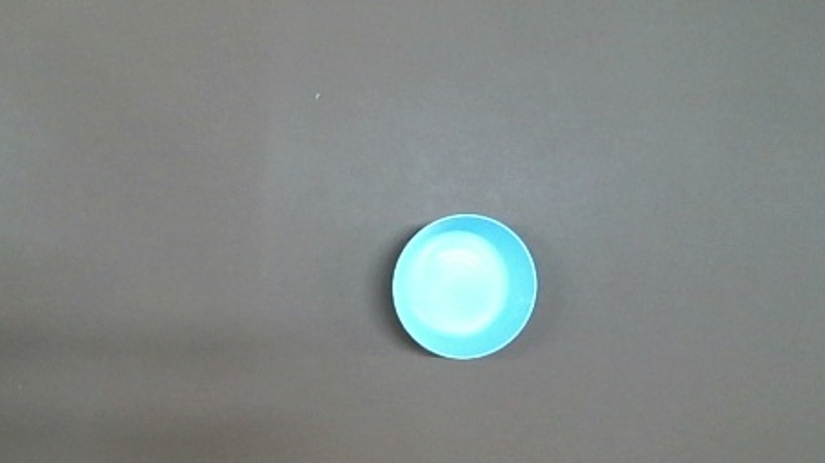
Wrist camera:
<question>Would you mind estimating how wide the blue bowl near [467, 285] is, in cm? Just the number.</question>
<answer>12.5</answer>
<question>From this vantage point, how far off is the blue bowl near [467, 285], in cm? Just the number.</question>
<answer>62.5</answer>
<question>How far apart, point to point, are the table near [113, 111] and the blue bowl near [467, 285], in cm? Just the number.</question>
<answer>34.4</answer>
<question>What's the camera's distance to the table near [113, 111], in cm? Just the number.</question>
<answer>60.6</answer>
